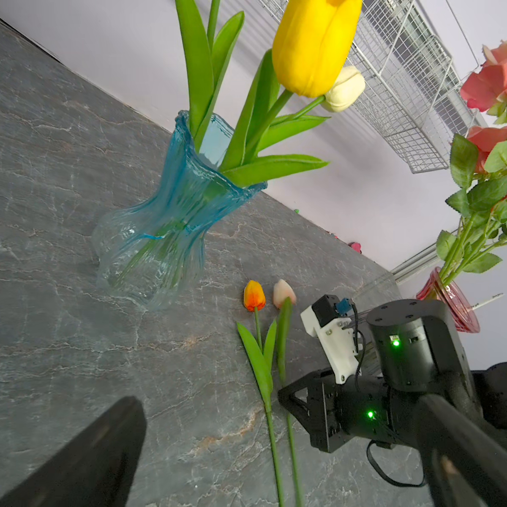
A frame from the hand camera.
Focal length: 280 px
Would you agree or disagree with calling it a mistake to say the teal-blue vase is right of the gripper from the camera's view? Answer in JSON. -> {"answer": "agree"}
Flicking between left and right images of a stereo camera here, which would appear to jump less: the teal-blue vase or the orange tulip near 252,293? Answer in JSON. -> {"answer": "the orange tulip"}
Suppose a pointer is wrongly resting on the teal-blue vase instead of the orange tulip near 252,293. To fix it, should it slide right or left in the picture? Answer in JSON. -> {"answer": "right"}
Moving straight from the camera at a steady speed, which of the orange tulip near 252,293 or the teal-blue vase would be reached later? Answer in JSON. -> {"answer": "the orange tulip"}
